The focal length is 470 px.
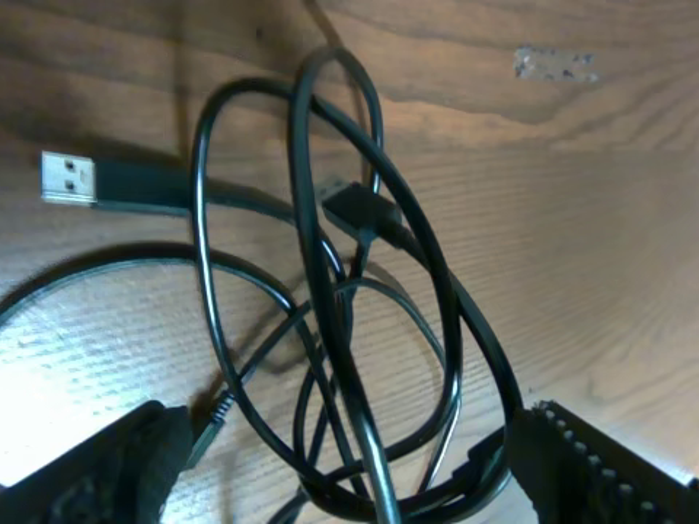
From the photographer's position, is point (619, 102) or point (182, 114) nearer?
point (182, 114)

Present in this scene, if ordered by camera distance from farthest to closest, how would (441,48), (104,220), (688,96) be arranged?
1. (688,96)
2. (441,48)
3. (104,220)

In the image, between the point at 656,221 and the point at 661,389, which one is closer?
the point at 656,221

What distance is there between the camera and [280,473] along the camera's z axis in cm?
20.7

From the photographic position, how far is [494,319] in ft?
0.912

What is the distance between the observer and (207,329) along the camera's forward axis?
171 mm

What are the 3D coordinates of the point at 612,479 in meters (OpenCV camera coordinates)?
(0.039, 0.032, 0.068)

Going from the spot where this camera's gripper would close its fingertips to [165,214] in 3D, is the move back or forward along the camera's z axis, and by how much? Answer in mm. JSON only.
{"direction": "forward", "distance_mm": 56}

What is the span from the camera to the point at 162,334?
0.162m

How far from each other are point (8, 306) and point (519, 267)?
0.248 meters

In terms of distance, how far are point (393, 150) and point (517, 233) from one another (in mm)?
109

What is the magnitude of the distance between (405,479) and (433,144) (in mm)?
180

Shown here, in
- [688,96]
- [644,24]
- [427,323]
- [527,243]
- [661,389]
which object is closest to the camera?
[427,323]

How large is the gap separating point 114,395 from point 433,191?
156 millimetres

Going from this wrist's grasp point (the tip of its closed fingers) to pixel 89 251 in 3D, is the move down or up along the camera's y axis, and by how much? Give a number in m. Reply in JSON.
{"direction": "up", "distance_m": 0.037}

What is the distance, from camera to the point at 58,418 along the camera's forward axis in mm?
148

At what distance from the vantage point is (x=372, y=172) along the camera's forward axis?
0.643 feet

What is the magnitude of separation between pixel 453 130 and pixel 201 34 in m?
0.122

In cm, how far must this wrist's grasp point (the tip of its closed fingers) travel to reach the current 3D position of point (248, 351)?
9.6

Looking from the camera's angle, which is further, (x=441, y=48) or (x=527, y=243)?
(x=527, y=243)

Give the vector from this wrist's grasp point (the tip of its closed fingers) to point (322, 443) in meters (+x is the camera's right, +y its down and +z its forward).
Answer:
(-0.012, 0.048, 0.117)

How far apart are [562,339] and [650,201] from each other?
14.2 centimetres

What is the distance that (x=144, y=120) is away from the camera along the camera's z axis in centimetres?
14.3

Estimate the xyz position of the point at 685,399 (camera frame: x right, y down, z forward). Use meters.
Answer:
(0.397, 0.163, 0.550)

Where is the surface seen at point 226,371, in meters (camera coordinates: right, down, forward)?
(-0.044, 0.040, 0.171)

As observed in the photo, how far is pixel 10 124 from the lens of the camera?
0.124 m

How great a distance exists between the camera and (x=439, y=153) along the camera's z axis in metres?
0.221
